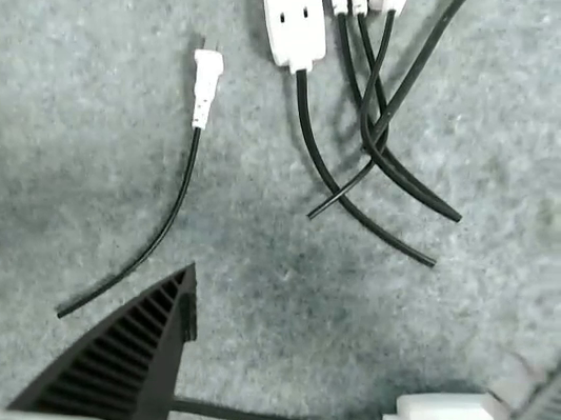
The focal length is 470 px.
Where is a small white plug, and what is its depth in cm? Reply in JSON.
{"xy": [208, 59], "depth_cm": 24.1}
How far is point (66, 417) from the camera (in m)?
0.083
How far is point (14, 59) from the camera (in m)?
0.276
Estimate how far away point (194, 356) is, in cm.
23.9
